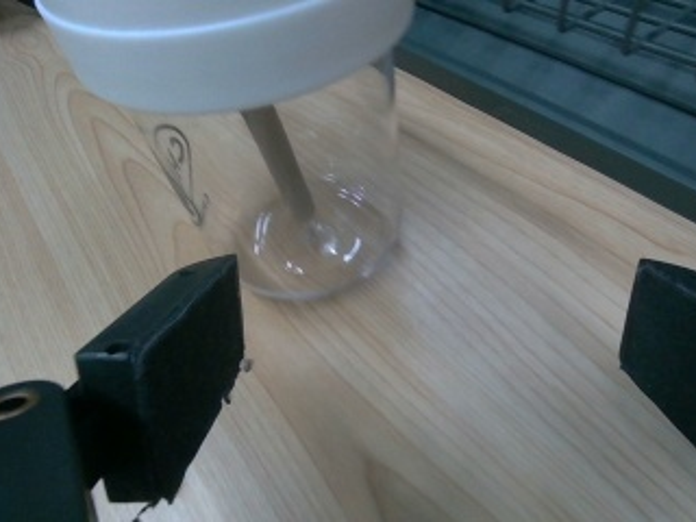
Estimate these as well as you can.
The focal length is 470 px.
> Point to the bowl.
I can't tell, because I don't see any bowl.
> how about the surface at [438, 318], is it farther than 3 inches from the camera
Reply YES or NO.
YES.
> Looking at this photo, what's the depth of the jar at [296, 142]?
Maybe 4.5 inches.
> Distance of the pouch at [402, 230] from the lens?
I don't see any pouch in this image.
